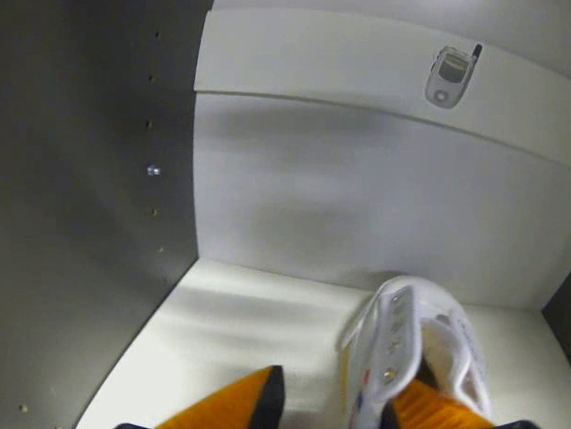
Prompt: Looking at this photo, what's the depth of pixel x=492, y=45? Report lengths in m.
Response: 0.128 m

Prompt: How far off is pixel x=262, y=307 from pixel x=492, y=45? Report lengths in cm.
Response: 26.0 cm

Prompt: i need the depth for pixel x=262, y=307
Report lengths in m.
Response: 0.216 m

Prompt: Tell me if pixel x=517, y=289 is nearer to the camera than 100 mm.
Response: No

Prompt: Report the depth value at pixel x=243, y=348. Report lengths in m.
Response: 0.179 m

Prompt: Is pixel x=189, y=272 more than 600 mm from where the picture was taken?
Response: No

